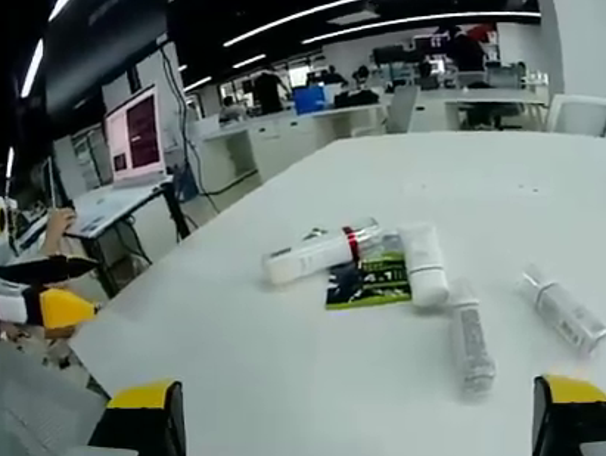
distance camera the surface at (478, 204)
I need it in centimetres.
Estimated at 48 centimetres.
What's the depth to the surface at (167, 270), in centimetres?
Around 58 centimetres.
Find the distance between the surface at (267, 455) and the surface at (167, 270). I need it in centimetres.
Roughly 45 centimetres in a straight line.
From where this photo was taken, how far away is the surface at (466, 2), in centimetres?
It's 419 centimetres away.
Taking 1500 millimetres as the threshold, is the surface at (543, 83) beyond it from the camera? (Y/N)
Y.
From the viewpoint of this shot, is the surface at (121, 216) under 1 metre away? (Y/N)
Y.
